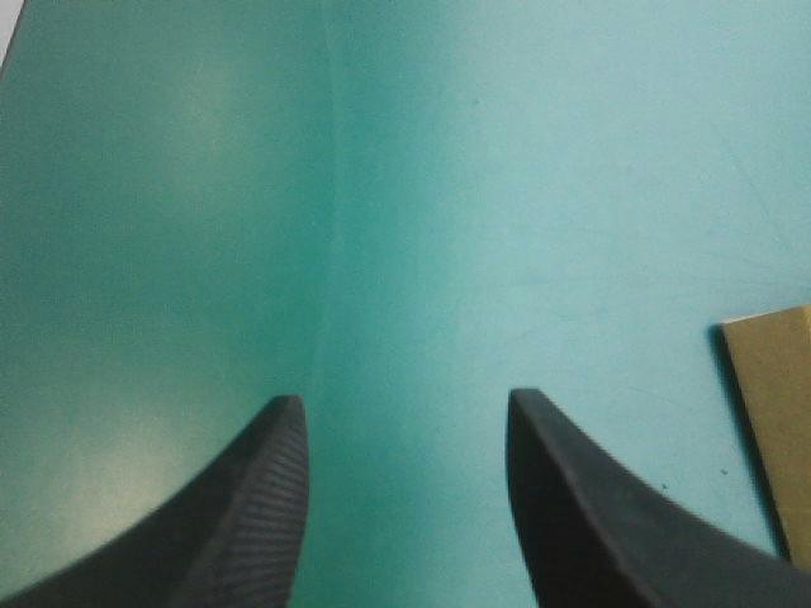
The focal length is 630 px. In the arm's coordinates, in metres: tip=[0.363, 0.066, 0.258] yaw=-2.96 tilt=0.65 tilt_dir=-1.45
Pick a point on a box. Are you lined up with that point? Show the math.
Box: pixel (776, 419)
Going straight down, the gripper lands at: (388, 449)
Offset right in the picture ≈ 0.172 m
Offset up in the picture ≈ 0.009 m
Picture right, in the arm's axes = (cos(yaw), sin(yaw)) = (cos(-2.96), sin(-2.96)) = (-0.984, -0.181)
Picture up, in the arm's axes = (-sin(yaw), cos(yaw)) = (0.181, -0.984)
Move = offset right * picture right + offset up * picture up = 0.172 * (-0.984, -0.181) + 0.009 * (0.181, -0.984) = (-0.168, -0.040) m
Target = tip + move = (0.363, 0.066) + (-0.168, -0.040) = (0.195, 0.026) m
Distance to move = sqrt((-0.168)^2 + (-0.040)^2) = 0.173 m
Lined up (within 0.02 m)? 0.173 >= 0.02, so no
